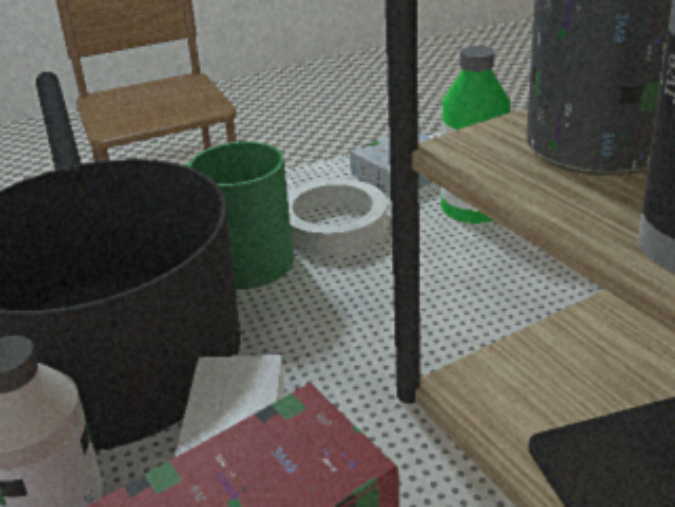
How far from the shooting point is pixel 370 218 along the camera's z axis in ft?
2.224

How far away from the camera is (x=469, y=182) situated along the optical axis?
0.387 metres

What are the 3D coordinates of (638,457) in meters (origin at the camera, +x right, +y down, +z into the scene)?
(0.171, 0.114, 0.454)

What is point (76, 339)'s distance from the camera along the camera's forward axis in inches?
17.67

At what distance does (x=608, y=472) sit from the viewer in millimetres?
447

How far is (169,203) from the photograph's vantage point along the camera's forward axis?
0.610 meters

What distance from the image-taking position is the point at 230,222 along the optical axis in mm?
604

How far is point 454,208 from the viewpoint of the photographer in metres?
0.707

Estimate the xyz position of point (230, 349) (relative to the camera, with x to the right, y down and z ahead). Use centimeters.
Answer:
(-7.8, 6.8, 55.3)

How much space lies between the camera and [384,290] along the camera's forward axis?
0.629 m

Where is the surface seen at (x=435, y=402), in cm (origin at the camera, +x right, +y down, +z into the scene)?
(6.3, 9.5, 50.8)

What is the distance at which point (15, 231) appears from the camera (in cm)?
58.6
